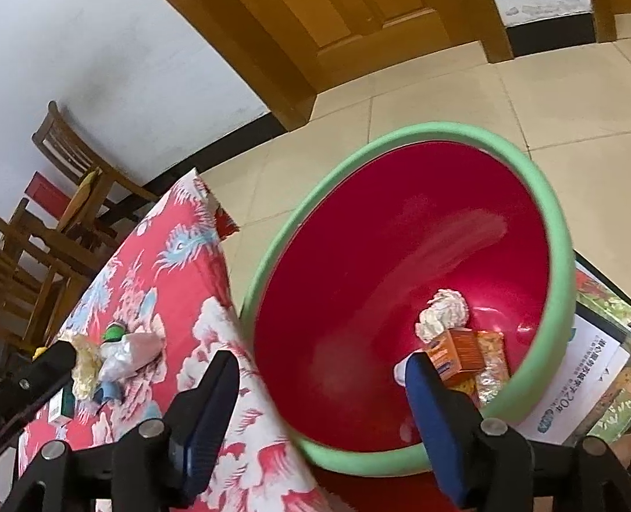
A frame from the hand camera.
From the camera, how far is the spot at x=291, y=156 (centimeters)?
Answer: approx. 139.5 cm
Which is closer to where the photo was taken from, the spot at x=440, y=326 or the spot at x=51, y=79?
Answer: the spot at x=440, y=326
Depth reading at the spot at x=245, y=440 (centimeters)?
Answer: approx. 18.1 cm
